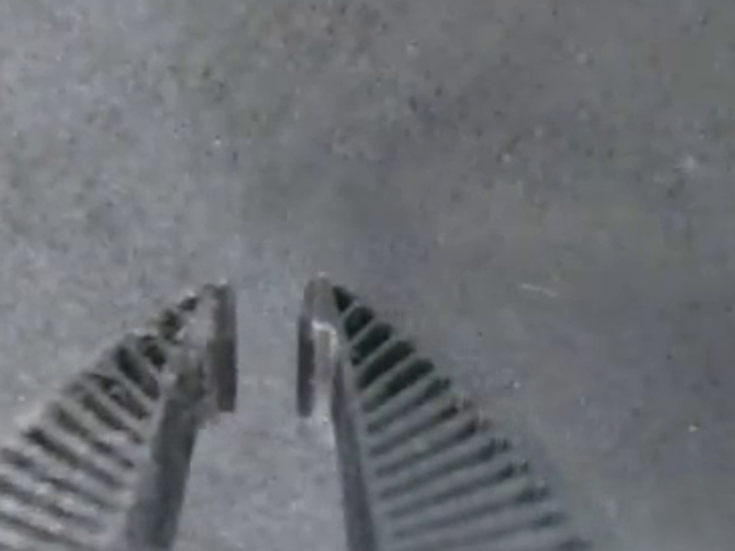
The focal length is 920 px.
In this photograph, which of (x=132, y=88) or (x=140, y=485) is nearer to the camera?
(x=140, y=485)

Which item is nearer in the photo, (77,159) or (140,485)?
(140,485)

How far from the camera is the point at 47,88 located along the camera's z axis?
0.455 ft

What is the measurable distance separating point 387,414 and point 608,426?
0.181ft

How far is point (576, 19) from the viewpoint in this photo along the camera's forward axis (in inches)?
5.24

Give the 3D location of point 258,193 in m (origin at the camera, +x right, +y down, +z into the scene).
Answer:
(-0.017, -0.013, 0.140)

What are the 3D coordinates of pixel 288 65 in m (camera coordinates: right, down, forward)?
(-0.012, -0.032, 0.136)

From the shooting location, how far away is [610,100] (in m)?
0.135

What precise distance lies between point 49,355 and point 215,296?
1.66 inches

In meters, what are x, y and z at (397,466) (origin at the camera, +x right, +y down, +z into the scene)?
(0.003, 0.019, 0.095)

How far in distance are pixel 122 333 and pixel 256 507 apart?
35 mm

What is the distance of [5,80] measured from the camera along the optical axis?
0.456ft

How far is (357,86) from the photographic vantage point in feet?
0.448

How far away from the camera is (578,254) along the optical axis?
140 mm

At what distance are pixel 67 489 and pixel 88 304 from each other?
0.060m

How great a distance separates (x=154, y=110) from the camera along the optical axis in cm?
13.9

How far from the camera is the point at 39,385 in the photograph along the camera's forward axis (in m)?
0.148

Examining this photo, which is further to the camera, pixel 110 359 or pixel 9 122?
pixel 9 122

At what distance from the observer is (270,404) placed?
14.6cm

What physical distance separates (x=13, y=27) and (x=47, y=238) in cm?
3.4
